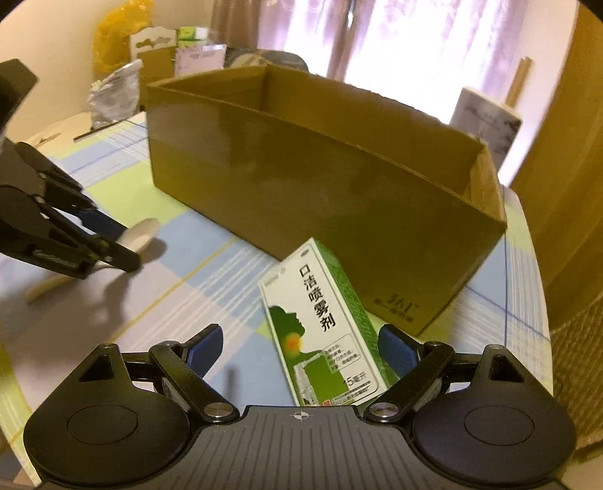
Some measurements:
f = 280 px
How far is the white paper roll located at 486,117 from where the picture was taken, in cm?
approximately 39.0 cm
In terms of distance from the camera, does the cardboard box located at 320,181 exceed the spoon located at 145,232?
no
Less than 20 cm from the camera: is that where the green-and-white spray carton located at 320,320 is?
yes
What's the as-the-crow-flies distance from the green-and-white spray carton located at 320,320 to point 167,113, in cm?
approximately 22.5 cm
